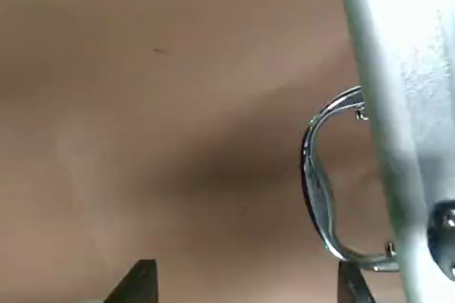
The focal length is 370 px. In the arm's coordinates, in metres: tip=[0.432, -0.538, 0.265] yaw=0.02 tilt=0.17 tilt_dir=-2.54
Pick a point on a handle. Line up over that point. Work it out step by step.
Handle: pixel (336, 247)
Going straight down, the gripper lands at: (298, 145)
Gap right in the image ≈ 0.038 m
Gap up in the image ≈ -0.028 m
Image right, in the arm's axes = (cos(yaw), sin(yaw)) = (cos(0.02), sin(0.02)) = (1.000, 0.020)
Image up, in the arm's axes = (-sin(yaw), cos(yaw)) = (-0.020, 1.000)
Move = gap right × image right + gap up × image up = 0.038 × (1.000, 0.020) + (-0.028) × (-0.020, 1.000) = (0.039, -0.027) m
Target = tip + move = (0.432, -0.538) + (0.039, -0.027) = (0.471, -0.565) m
Distance to move = √(0.039² + (-0.027)²) = 0.047 m
Lined up before the move (within 0.02 m)? 0.047 ≥ 0.02, so no
